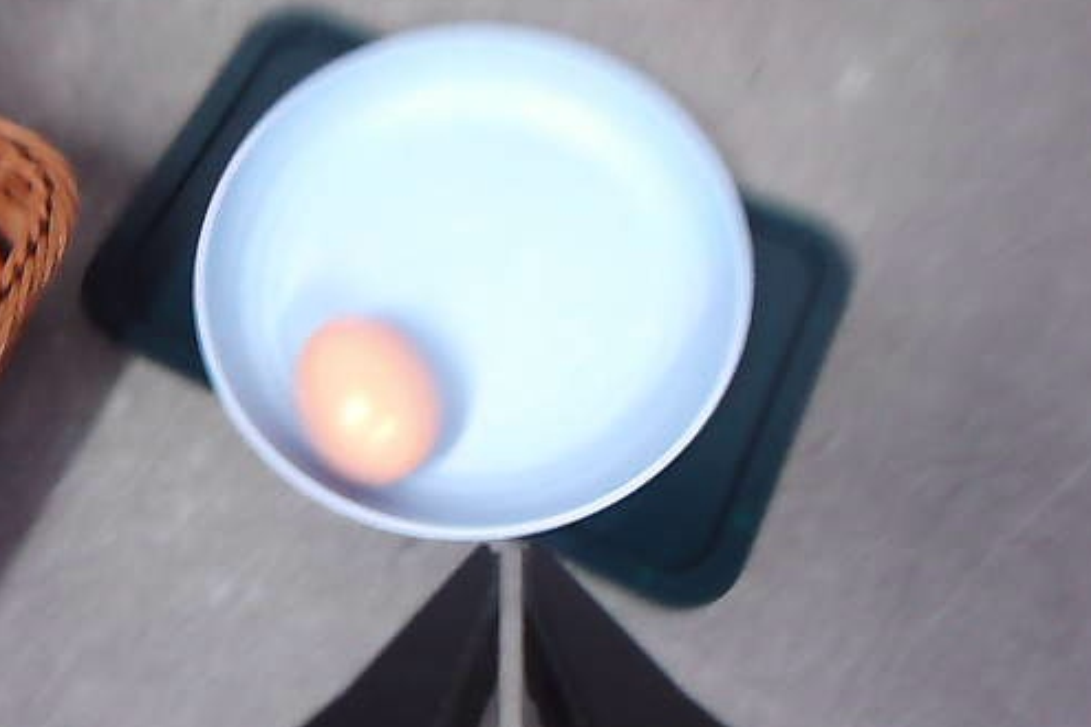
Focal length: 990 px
Drag the egg at (x=366, y=391) horizontally toward the nearest side edge of the frame. Which of its sides is at the front, left or right?
left
Does moving the egg at (x=366, y=391) to the image centre require decreasing its x-coordinate?
no
